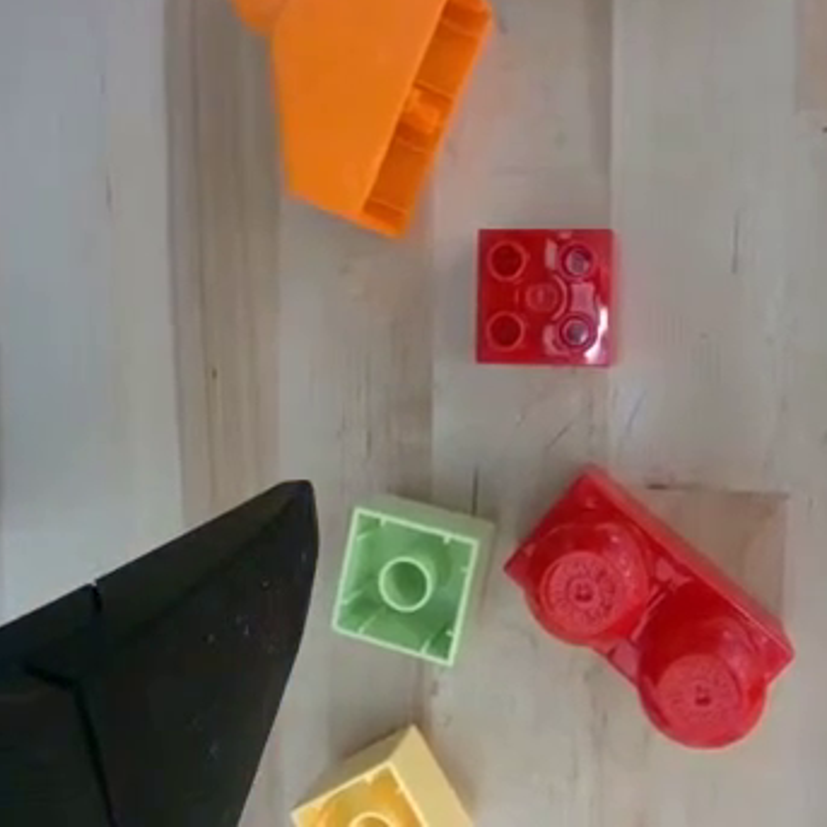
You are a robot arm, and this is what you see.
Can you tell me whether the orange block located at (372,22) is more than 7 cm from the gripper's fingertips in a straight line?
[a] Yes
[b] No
a
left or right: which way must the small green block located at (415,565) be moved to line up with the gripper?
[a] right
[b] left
a
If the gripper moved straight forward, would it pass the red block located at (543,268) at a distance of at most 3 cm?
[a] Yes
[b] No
a
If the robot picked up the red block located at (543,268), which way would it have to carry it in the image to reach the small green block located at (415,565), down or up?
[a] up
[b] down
b
